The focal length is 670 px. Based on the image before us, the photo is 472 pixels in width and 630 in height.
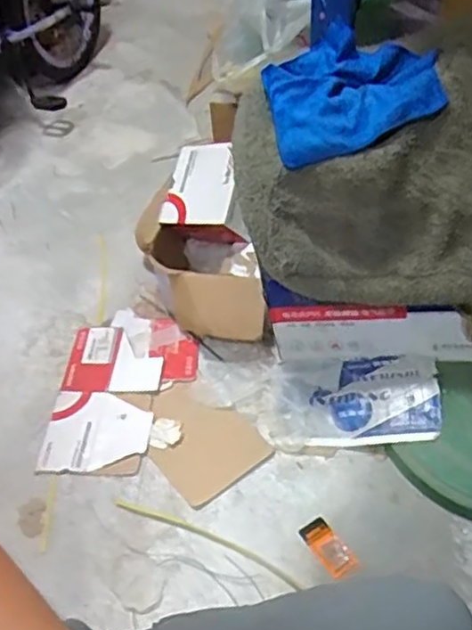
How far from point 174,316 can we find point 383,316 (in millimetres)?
433

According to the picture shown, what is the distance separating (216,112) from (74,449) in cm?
77.1

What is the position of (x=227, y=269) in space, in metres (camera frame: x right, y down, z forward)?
(-0.017, -0.094, 1.393)

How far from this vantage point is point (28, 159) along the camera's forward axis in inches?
68.53

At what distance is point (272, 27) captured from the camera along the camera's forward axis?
1.29 metres

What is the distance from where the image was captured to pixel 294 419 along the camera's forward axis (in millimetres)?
1247

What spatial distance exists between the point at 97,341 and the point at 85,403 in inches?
5.88

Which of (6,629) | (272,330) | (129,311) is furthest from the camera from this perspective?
(129,311)

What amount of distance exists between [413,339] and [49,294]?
80.5cm

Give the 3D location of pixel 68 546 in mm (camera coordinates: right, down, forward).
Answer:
(-275, 379, 1089)

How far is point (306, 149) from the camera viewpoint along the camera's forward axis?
1023mm

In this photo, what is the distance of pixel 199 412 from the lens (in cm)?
128.7

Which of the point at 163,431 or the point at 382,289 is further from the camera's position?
the point at 163,431

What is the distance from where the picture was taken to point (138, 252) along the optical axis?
5.064 feet

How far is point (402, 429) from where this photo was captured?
119.2cm

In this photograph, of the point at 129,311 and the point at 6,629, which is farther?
the point at 129,311

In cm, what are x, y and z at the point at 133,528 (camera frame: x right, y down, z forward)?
(-17.4, 36.3, 113.0)

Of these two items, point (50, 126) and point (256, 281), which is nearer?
point (256, 281)

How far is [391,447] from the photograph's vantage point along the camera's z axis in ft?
3.91

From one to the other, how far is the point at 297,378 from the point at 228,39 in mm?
683

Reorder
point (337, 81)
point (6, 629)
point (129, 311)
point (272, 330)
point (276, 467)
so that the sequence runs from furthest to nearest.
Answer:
point (129, 311) > point (272, 330) > point (276, 467) > point (337, 81) > point (6, 629)

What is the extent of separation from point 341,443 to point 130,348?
46.4 centimetres

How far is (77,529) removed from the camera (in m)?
1.11
